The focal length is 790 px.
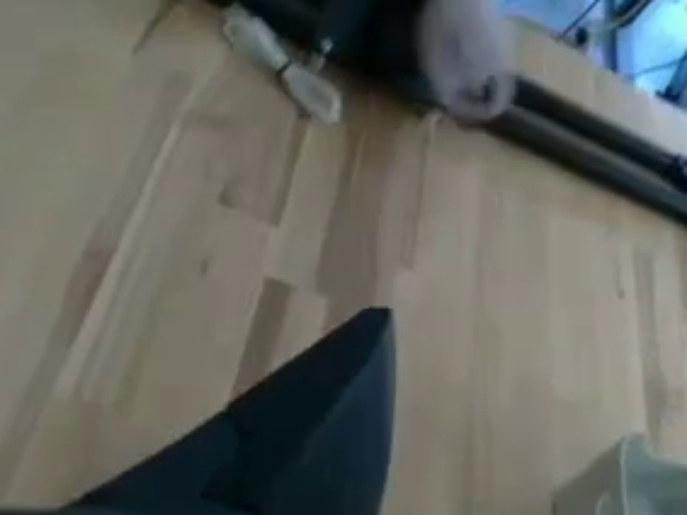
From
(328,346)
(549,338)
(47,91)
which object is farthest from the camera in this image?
(549,338)

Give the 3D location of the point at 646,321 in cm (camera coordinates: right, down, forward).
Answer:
(25.9, 5.6, 64.3)

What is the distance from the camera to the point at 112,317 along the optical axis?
0.47m

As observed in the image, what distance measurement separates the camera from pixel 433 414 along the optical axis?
518 mm

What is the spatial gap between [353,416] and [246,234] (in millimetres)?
457

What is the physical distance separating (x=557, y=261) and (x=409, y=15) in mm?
238

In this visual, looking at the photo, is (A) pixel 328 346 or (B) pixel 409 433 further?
(B) pixel 409 433

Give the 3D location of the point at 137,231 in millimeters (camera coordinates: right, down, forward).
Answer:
(-121, -17, 504)

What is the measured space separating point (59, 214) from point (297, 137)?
0.18 m

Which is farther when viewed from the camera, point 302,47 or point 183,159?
point 302,47

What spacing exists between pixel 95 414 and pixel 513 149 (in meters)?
0.41

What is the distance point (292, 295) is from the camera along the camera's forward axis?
0.52m

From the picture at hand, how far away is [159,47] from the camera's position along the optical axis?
0.59m

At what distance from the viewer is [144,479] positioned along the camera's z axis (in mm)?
67

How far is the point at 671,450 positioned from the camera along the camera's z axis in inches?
22.86

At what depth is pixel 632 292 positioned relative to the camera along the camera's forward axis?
2.154 feet

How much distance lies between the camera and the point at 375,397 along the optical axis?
0.302ft

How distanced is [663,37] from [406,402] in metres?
2.62

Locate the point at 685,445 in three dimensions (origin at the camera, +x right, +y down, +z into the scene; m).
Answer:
(0.269, 0.149, 0.591)

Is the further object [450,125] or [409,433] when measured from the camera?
[450,125]

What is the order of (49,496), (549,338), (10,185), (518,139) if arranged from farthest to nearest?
(518,139) > (549,338) > (10,185) > (49,496)

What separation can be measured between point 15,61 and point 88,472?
26.8 centimetres

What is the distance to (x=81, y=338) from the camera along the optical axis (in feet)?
1.50
